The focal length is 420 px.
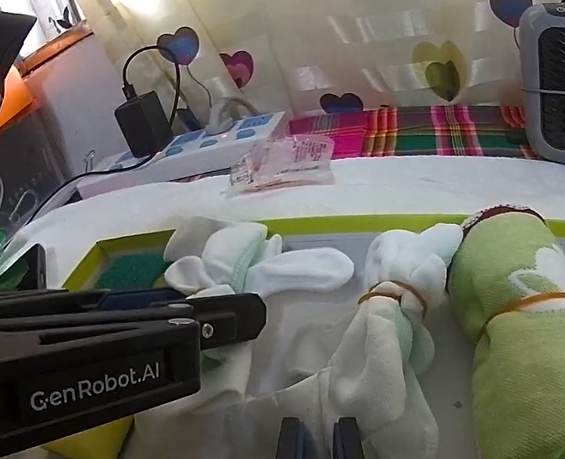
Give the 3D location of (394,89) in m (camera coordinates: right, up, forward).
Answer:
(0.117, 0.158, 0.427)

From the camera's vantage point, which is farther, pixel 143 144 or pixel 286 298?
pixel 143 144

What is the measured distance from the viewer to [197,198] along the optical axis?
33.8cm

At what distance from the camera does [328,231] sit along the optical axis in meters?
0.200

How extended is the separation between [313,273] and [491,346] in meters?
0.076

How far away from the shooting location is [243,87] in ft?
1.579

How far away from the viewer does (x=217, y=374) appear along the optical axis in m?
0.143

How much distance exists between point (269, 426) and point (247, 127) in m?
0.347

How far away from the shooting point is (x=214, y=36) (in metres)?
0.438

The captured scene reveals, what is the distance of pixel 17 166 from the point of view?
52.0 cm

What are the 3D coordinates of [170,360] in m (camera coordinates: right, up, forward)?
(-0.027, -0.030, 0.092)

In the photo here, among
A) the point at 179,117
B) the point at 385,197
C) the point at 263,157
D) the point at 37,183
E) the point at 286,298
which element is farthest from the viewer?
the point at 37,183

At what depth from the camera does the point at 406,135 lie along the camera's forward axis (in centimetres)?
37.7

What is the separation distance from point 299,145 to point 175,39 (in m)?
0.198

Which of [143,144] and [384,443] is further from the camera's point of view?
[143,144]

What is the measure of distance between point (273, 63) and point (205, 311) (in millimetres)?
381

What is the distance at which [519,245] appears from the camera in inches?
5.27

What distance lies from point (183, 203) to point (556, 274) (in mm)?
284

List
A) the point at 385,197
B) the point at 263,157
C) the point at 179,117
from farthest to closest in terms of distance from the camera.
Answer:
the point at 179,117
the point at 263,157
the point at 385,197

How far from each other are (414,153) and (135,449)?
0.306 meters

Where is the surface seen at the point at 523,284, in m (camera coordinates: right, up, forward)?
(0.080, -0.015, 0.121)

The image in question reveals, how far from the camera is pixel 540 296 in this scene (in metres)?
0.115

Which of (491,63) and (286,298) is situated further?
(491,63)
